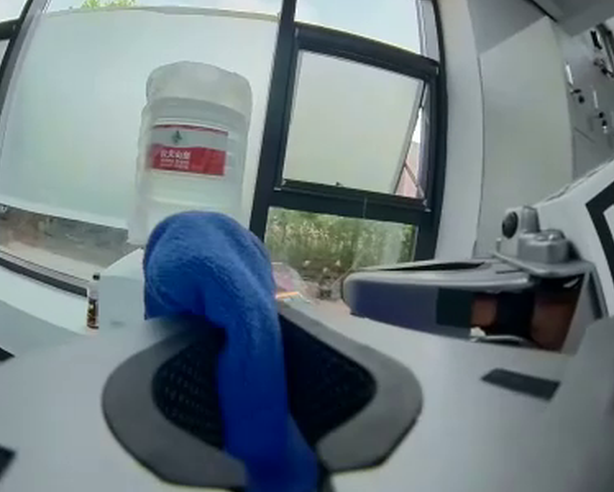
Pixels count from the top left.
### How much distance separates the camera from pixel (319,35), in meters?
The camera is 0.922 meters from pixel (319,35).

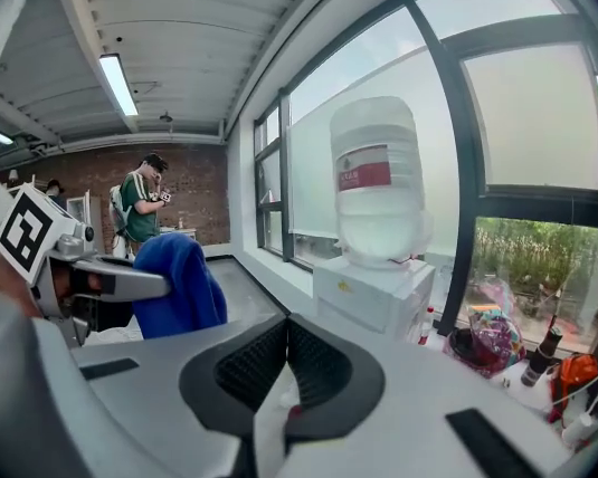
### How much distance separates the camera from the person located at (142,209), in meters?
The camera is 1.105 meters from the person located at (142,209).

